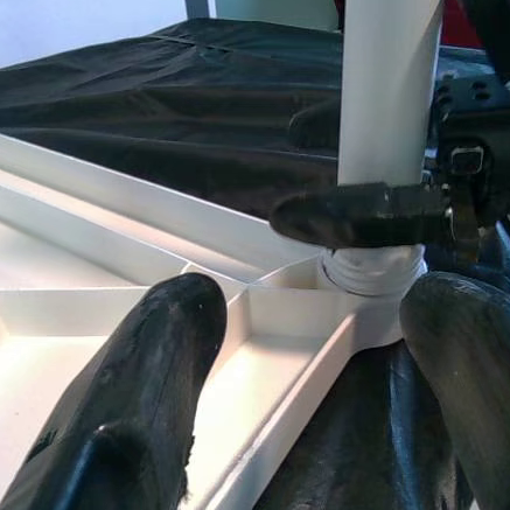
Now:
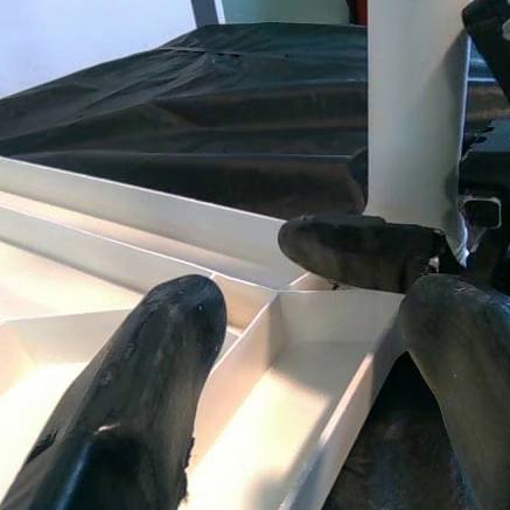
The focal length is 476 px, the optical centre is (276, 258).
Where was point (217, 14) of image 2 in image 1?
[209, 8]
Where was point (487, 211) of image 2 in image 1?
moved
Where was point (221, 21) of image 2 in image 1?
[212, 15]
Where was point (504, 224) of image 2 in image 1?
moved
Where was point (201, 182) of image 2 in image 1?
[182, 170]
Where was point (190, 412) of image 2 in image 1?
on the gripper
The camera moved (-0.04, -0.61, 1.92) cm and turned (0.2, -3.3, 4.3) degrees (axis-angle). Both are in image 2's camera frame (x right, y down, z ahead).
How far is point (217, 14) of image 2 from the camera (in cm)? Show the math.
Same point in image 1: (209, 8)
Lens distortion: small
With the camera's turn undone = (209, 8) rotated by (-0.2, 3.3, -4.3) degrees = (219, 17)
Disparity in y = 17 - 14 = 3 px, too small to triangulate
Depth ~ 88.8 cm
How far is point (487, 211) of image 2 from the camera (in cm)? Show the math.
Same point in image 1: it moved, so can't triangulate
Depth ~ 15.6 cm
